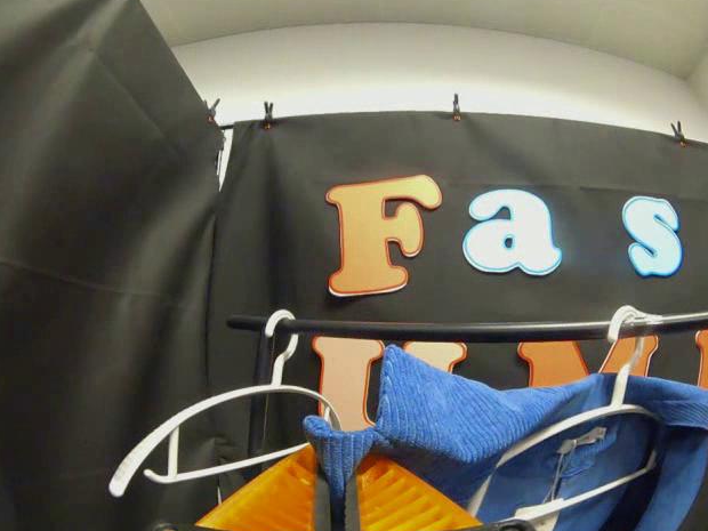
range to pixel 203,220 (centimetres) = 79.3
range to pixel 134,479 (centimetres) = 47.0
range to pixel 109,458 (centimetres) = 42.4
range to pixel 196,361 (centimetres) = 69.3
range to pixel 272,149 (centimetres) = 90.8
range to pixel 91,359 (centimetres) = 43.8
